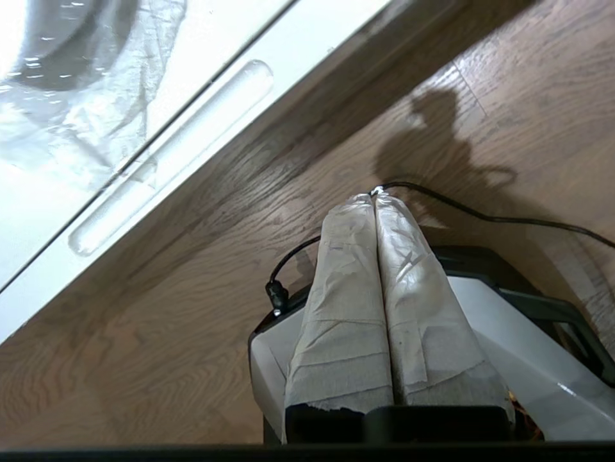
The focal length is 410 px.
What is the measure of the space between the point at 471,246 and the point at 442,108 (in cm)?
24.8

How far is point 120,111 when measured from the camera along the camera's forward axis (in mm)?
143

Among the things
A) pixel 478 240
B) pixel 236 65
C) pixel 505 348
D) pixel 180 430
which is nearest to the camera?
pixel 236 65

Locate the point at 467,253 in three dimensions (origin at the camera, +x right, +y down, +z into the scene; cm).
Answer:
(26.8, 3.9, 68.2)

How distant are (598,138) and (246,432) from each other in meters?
0.929

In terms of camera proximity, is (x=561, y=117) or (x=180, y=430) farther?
(x=180, y=430)

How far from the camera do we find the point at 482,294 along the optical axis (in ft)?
1.826

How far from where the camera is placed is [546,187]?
64.8cm

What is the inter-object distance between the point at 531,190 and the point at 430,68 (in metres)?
0.256

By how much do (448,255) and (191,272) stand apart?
0.520m

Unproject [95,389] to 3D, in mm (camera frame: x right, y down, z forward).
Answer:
(-525, 394, 1070)

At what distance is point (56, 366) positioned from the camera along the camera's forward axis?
1.081 m

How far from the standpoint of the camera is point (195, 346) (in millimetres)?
942

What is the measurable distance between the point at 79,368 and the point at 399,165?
91.7cm

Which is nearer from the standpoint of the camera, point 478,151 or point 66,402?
point 478,151

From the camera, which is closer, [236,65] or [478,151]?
[236,65]

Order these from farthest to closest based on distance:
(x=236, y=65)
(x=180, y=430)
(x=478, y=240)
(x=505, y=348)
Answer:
(x=180, y=430), (x=478, y=240), (x=505, y=348), (x=236, y=65)

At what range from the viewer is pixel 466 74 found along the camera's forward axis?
63.0cm

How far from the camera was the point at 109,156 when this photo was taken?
151mm

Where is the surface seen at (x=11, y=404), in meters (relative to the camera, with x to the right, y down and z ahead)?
(-0.799, 0.469, 1.178)

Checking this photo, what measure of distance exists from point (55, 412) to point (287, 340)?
894mm

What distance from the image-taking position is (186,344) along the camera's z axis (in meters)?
0.948

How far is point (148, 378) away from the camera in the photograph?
39.71 inches
